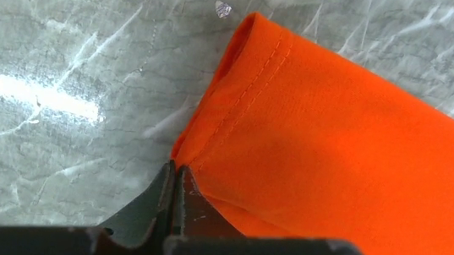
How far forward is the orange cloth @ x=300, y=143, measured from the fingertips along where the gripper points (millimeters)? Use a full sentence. Along the gripper's pointing direction, the orange cloth @ x=300, y=143 lies ahead of the fingertips by 18 mm.
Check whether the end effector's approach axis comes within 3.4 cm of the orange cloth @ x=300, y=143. Nope
